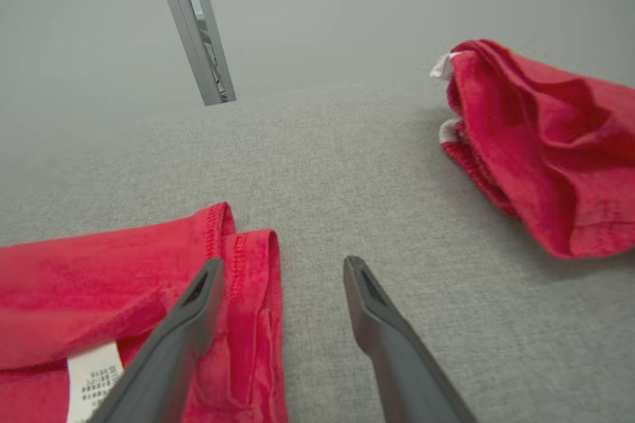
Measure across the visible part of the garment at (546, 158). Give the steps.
Physical size ≈ 6.1 cm
Edges: (524, 223), (575, 74)
Size in pixels = √((575 − 524)² + (223 − 74)²) = 157 px
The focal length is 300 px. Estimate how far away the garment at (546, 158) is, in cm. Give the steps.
Depth = focal length × physical size / size in pixels = 300 × 6.1 / 157 = 11.7 cm
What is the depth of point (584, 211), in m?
0.11
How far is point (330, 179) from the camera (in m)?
0.19
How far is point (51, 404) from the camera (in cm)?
11.2
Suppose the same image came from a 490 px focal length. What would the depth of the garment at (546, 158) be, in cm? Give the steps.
Depth = focal length × physical size / size in pixels = 490 × 6.1 / 157 = 19.0 cm
